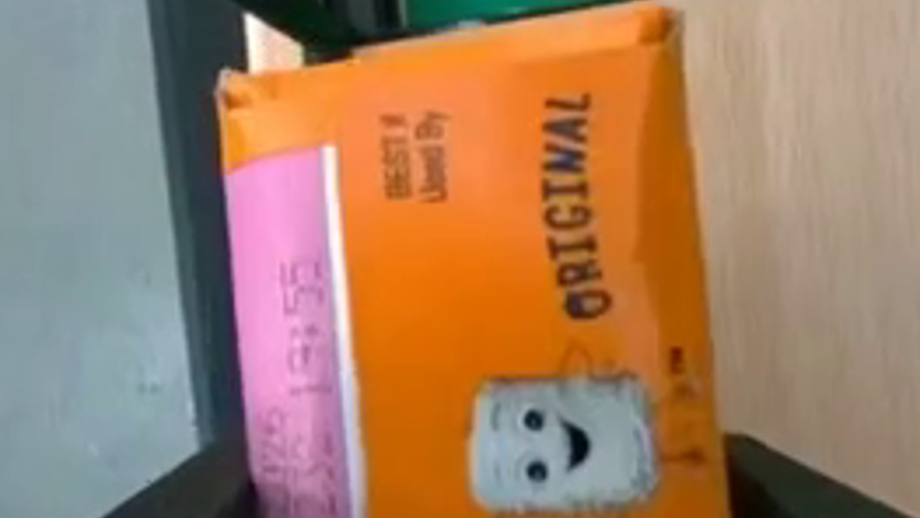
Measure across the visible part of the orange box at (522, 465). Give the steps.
True size: about 3.6 cm
Endpoints: (257, 484), (717, 452)
Size in the image = sqrt((717 - 257)^2 + (484 - 452)^2) = 461 px
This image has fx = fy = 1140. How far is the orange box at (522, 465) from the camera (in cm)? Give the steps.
Distance from the camera = focal length * true size / size in the image = 1140 * 3.6 / 461 = 8.9 cm
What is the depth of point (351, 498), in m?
0.088
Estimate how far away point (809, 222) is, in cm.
20.4
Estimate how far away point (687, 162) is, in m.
0.089
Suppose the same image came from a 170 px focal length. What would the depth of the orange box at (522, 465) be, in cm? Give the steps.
Distance from the camera = focal length * true size / size in the image = 170 * 3.6 / 461 = 1.3 cm
